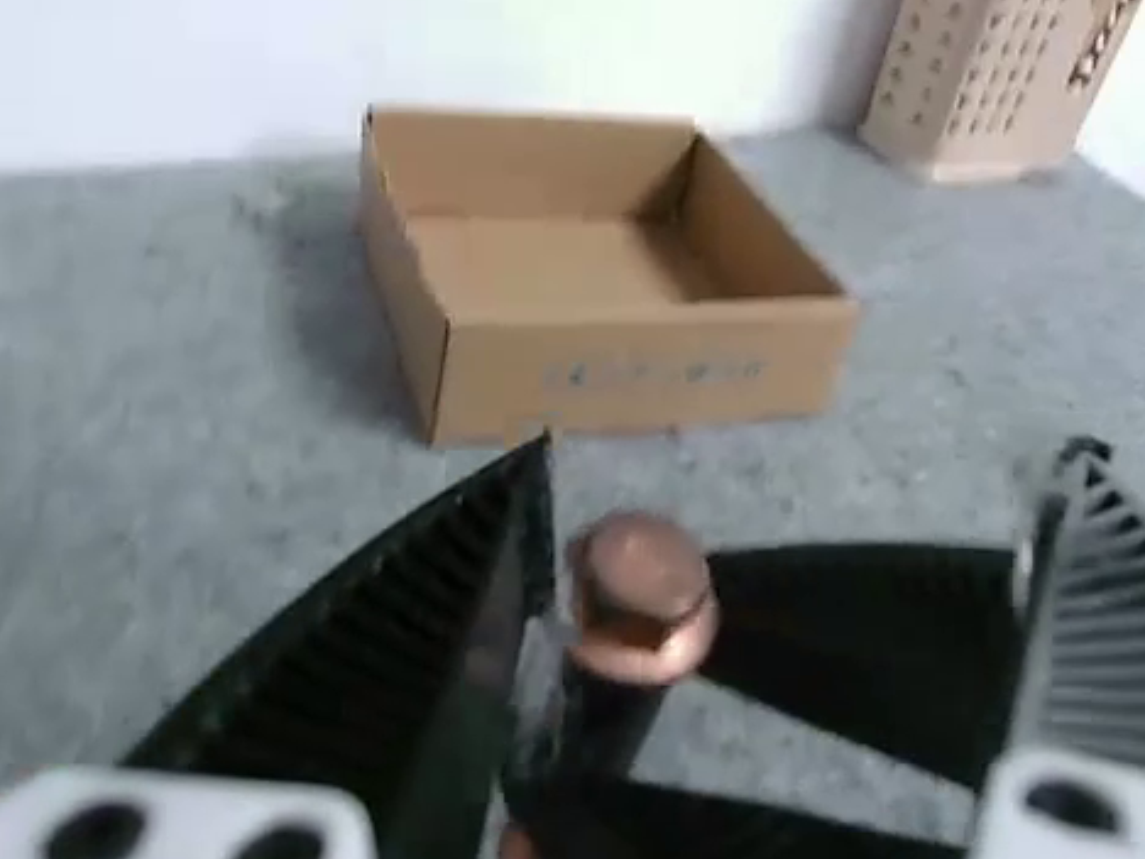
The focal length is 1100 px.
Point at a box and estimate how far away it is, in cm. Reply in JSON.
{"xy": [585, 275], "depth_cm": 46.5}
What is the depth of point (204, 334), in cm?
38.1
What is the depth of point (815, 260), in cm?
42.1
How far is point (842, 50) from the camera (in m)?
0.66
